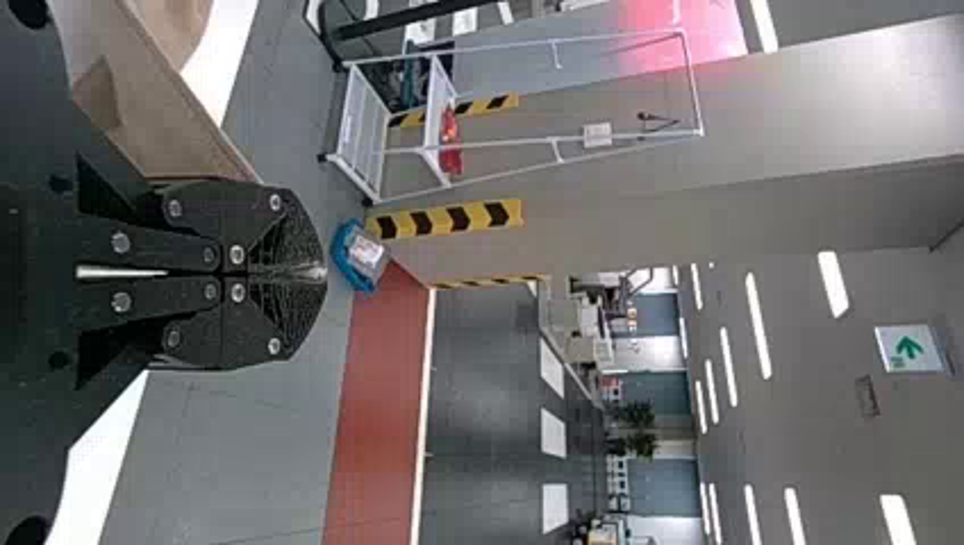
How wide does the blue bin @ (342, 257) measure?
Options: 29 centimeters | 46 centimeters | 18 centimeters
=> 29 centimeters
